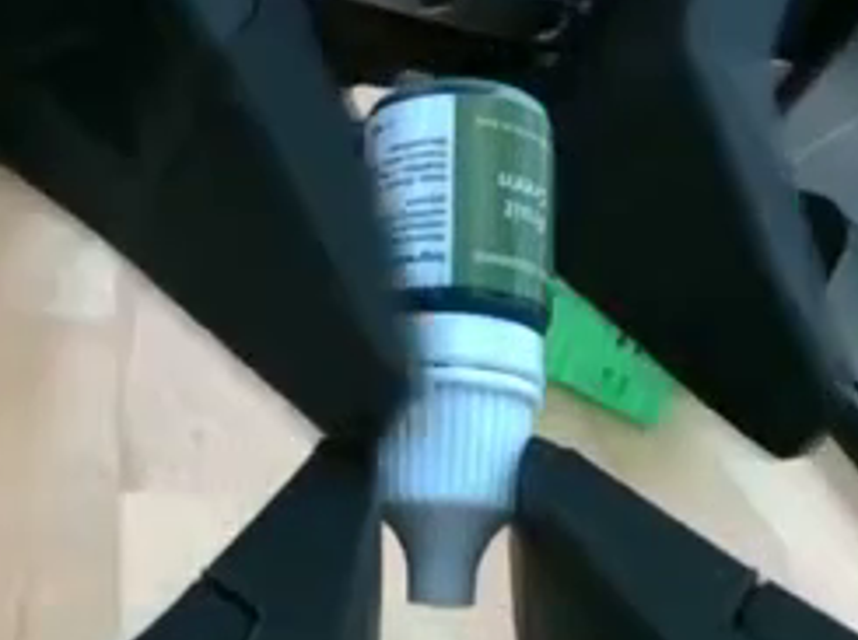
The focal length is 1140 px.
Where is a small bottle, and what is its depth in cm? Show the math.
Position in the image: (453, 302)
Edge pixels: (458, 78), (458, 606)
Span in the image = 606 - 78 = 528 px
Physical span: about 5.2 cm
Distance from the camera = focal length * physical span / span in the image = 1140 * 5.2 / 528 = 11.2 cm
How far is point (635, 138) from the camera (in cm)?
15.5
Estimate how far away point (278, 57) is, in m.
0.114
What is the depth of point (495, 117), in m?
0.115
